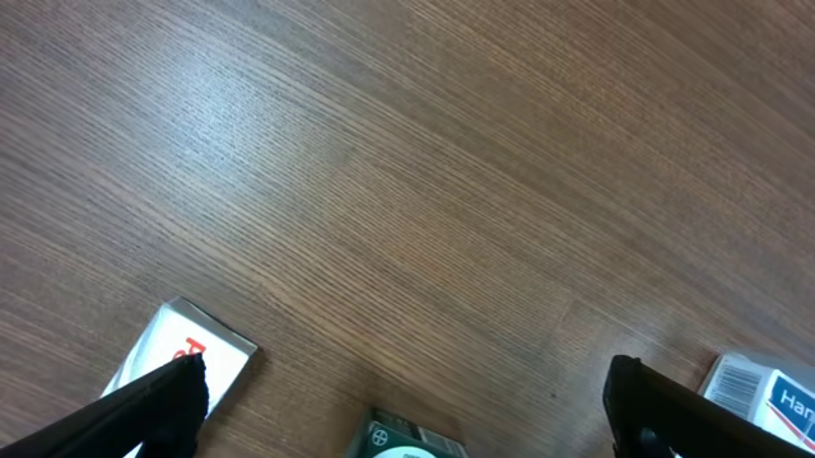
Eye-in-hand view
alignment offset from the gripper axis to the green Zam-Buk box near (389, 438): left by 10 millimetres and down by 119 millimetres
approach-axis distance from the gripper tips to the green Zam-Buk box near (389, 438): 74 millimetres
